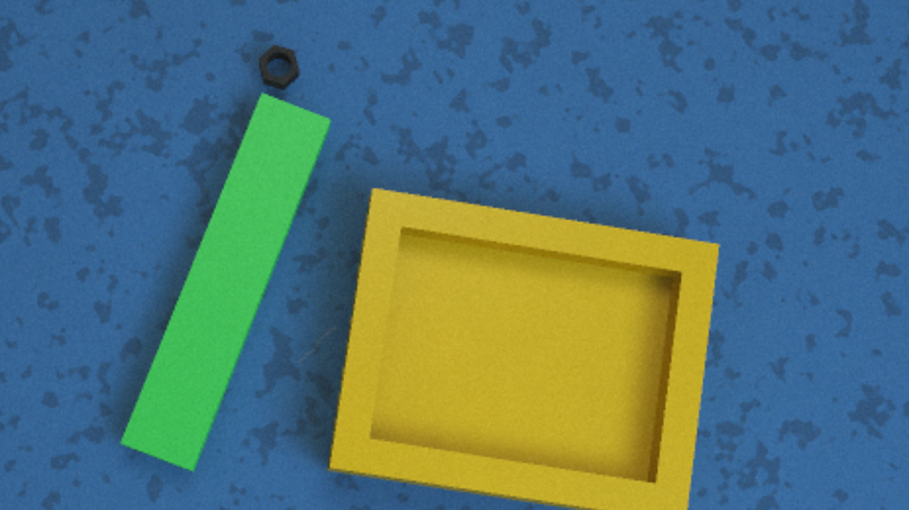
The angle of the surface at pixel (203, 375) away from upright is 90°.
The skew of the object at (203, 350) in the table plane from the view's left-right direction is 70°.
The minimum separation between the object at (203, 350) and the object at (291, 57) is 0.5 cm.
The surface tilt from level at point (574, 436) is 0°.
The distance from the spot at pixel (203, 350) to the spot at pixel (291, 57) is 8.1 cm.
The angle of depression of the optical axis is 76°.
